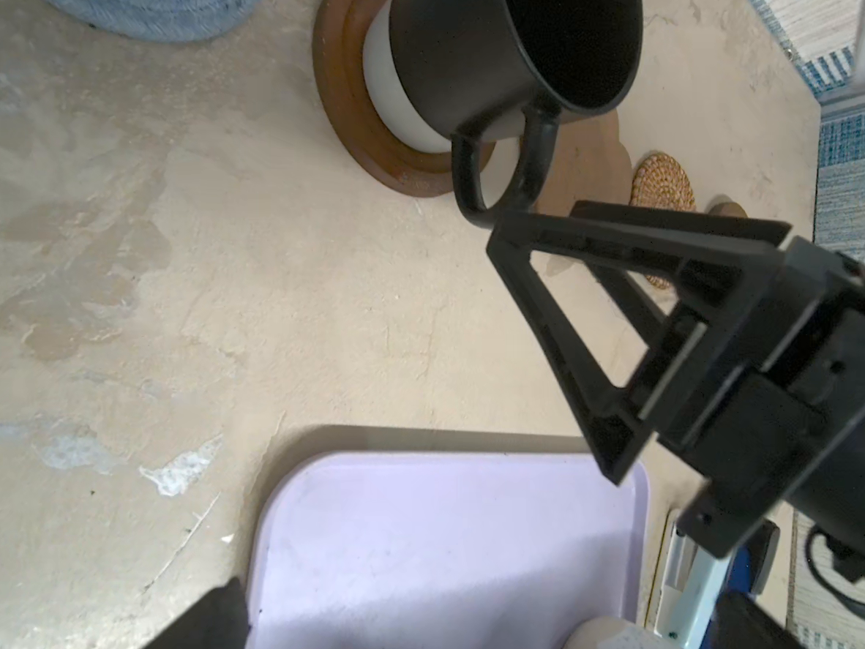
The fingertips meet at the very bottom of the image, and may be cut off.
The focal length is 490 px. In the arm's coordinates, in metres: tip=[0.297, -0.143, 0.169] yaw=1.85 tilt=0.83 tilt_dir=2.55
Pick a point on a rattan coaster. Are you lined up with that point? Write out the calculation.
Rattan coaster: pixel (658, 182)
Where the gripper would land if lowered straight down: (240, 474)
Error right in the image: about 0.323 m
Error up in the image: about 0.183 m
Image right, in the arm's axes = (cos(yaw), sin(yaw)) = (cos(1.85), sin(1.85)) = (-0.276, 0.961)
Image up, in the arm's axes = (-sin(yaw), cos(yaw)) = (-0.961, -0.276)
Move = error right * image right + error up * image up = 0.323 * (-0.276, 0.961) + 0.183 * (-0.961, -0.276) = (-0.265, 0.260) m
New position = tip + move = (0.297, -0.143) + (-0.265, 0.260) = (0.032, 0.117) m
Length of the move = sqrt((-0.265)^2 + 0.260^2) = 0.371 m
Lined up (within 0.02 m)? 0.371 >= 0.02, so no
